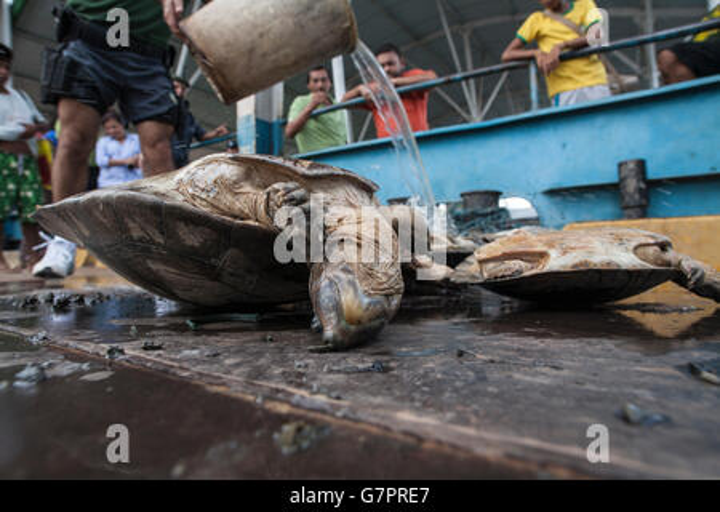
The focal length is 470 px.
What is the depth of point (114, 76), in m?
1.415
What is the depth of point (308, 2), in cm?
111.2
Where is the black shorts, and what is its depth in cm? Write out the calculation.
Location: (120, 82)
Opposite edges: (63, 58), (176, 103)
Span in pixels = √((176 − 63)² + (103 − 58)²) = 122 px
Actual span ≈ 37.1 cm
Distance = focal length × actual span / span in pixels = 470 × 37.1 / 122 = 142.9 cm
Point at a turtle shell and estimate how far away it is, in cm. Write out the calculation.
Location: (196, 232)
Opposite edges: (48, 229), (372, 197)
Span in pixels = √((372 − 48)² + (229 − 197)²) = 326 px
Actual span ≈ 55.8 cm
Distance = focal length × actual span / span in pixels = 470 × 55.8 / 326 = 80.4 cm
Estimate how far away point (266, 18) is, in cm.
110.7
